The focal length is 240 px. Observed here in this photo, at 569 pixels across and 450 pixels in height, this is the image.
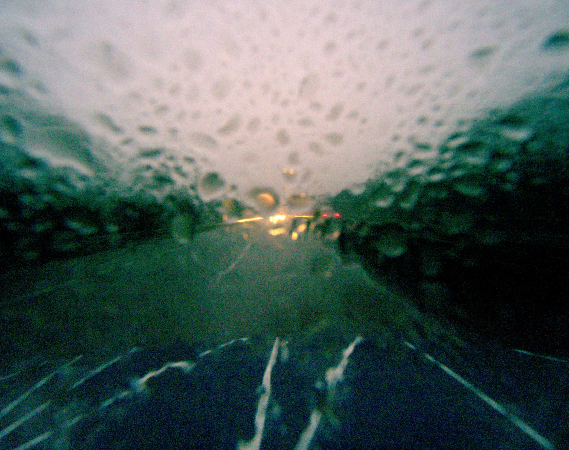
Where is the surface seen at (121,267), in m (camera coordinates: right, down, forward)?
(-5.74, 1.48, 8.27)

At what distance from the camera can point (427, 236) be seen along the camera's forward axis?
24.6 ft

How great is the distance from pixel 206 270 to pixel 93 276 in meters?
3.46

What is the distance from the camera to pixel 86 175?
134ft

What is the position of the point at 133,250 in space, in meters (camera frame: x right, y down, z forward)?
(-8.65, 1.43, 13.47)

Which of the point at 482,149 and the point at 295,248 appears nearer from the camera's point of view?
the point at 295,248

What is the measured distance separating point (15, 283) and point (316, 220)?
23.8 meters

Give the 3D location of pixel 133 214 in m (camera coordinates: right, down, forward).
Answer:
(-26.20, -1.78, 40.64)

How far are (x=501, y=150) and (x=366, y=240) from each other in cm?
4607

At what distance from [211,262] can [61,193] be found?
26.2 m

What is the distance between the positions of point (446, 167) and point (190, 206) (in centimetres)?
5190

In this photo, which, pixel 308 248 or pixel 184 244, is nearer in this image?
pixel 308 248

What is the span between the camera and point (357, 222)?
13.0 meters

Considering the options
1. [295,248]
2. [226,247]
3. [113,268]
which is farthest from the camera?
[226,247]

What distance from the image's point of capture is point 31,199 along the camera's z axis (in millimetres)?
36639

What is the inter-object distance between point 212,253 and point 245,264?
11.6 ft

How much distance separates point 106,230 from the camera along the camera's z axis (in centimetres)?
3683

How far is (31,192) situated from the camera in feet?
120

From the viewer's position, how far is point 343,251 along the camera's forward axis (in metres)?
10.7

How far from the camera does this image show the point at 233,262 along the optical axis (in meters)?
8.79

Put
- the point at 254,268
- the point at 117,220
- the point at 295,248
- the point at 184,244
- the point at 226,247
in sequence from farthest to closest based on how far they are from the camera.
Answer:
the point at 117,220 > the point at 184,244 > the point at 226,247 > the point at 295,248 > the point at 254,268

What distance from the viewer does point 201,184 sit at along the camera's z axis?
67.5 metres
